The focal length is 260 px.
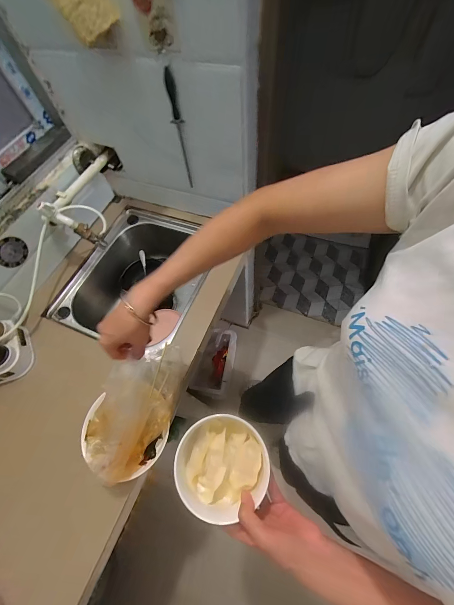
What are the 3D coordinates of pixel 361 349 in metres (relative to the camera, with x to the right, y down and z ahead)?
(0.116, 0.041, 0.225)

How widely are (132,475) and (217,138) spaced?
2.400ft

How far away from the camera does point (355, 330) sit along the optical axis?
9.25 inches

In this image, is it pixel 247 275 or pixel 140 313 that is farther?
pixel 247 275

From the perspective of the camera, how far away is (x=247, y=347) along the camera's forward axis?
1.48 m

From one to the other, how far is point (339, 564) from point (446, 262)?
13.45 inches

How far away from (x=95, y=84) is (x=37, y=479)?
93.8 centimetres

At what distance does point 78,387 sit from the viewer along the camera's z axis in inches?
32.35

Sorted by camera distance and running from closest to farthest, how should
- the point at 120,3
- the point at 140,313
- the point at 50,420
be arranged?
the point at 140,313 < the point at 120,3 < the point at 50,420

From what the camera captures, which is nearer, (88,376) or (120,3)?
(120,3)

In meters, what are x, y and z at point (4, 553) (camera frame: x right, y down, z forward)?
(-0.453, 0.512, 0.532)

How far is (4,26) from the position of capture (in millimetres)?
530

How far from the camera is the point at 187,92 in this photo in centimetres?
51.2

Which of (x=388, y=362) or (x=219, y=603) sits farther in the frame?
(x=219, y=603)

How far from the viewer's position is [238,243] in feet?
1.21

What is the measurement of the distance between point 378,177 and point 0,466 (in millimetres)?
964

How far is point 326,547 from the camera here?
0.996 feet

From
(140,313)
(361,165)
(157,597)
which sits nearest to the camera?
(361,165)

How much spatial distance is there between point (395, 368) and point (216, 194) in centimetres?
66.3

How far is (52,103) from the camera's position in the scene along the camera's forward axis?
0.65 m

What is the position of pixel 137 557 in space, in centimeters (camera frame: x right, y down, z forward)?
(-36.4, 103.7, 105.9)

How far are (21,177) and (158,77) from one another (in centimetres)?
40.7

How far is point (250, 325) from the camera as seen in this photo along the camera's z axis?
1507 millimetres
